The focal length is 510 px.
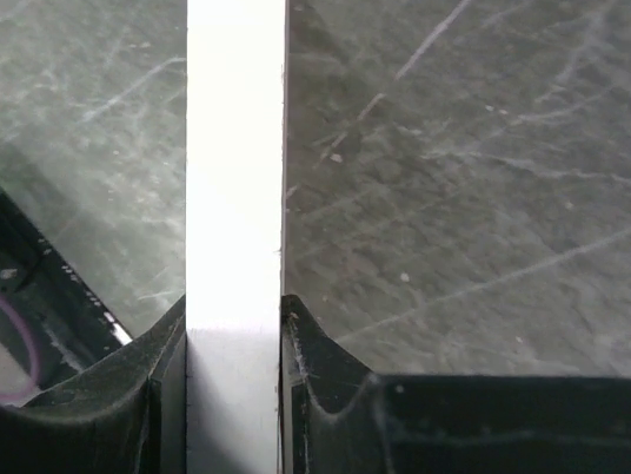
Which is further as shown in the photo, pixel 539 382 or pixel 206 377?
pixel 206 377

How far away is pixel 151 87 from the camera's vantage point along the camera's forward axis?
455 mm

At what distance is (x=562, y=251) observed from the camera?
403 millimetres

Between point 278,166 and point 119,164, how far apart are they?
1.330 ft

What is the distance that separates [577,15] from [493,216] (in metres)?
0.155

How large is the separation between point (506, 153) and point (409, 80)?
94 millimetres

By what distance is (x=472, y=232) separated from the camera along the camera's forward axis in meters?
0.414

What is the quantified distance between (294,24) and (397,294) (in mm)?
240

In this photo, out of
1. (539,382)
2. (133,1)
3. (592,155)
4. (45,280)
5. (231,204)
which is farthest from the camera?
(45,280)

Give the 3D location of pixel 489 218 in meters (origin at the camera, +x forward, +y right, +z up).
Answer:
(0.411, 0.133, 0.014)

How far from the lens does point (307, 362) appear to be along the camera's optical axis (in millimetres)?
91

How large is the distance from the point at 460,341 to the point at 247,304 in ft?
1.132

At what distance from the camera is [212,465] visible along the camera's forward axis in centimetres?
11.2

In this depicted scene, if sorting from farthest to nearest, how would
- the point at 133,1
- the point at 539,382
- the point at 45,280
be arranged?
the point at 45,280 → the point at 133,1 → the point at 539,382

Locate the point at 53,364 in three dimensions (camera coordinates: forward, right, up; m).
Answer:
(0.492, -0.266, -0.130)

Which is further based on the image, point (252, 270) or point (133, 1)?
point (133, 1)

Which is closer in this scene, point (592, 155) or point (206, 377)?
point (206, 377)

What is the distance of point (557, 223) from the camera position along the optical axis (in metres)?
0.403

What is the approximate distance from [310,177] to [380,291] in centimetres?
11.2

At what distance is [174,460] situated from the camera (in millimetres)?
94

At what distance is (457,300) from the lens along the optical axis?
1.378ft

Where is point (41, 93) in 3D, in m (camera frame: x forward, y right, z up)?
(0.477, -0.270, 0.141)

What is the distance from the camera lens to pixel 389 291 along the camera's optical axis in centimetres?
42.9
